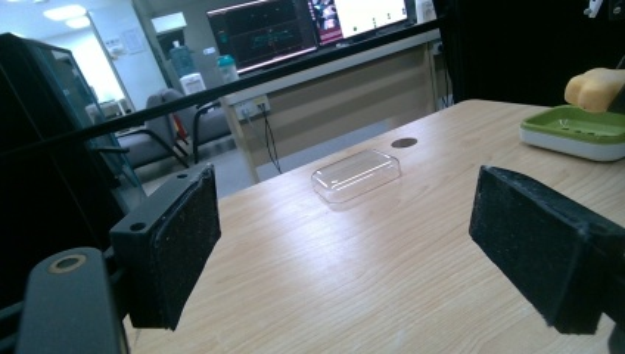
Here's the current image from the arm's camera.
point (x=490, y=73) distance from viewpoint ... 1.1 m.
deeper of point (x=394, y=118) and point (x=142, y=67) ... Point (x=142, y=67).
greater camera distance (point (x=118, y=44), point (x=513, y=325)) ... Point (x=118, y=44).
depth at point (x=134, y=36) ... 3.7 m.
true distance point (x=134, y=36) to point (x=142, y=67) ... 0.4 m.
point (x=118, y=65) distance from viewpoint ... 3.7 m.
